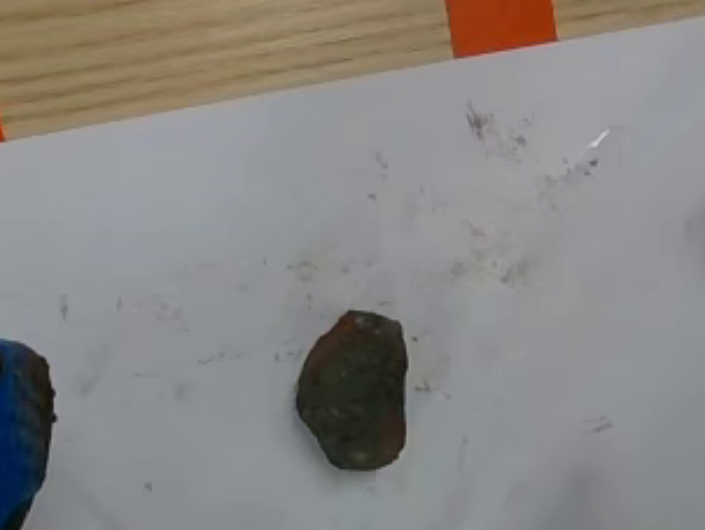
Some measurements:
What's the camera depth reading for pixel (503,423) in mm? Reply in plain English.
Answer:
Looks like 179 mm.
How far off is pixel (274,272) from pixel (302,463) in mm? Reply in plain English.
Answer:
It comes to 37 mm.
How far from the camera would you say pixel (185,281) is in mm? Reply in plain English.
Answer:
169 mm from the camera.
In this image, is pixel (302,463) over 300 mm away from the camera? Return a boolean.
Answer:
false
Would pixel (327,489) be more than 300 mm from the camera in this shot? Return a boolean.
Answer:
false
